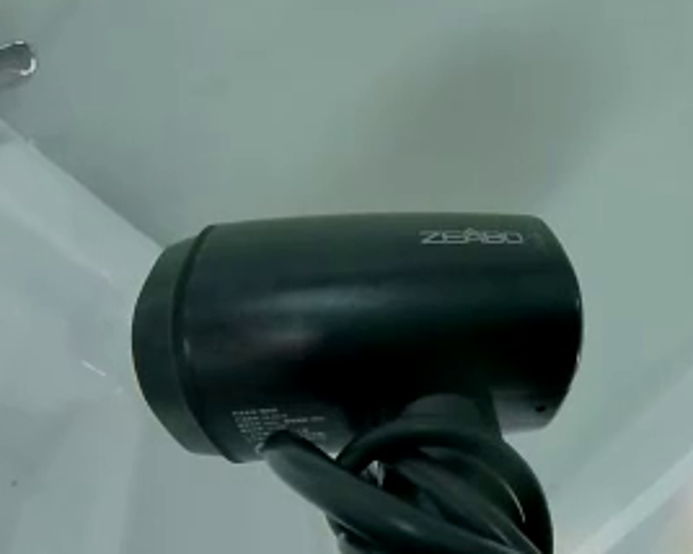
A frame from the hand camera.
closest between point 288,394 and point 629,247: point 288,394
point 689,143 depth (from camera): 21in
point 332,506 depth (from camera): 3in
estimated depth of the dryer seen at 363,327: 4in
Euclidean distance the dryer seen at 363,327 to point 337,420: 1in
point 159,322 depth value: 5in
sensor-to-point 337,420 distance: 4in
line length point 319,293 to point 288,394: 1in
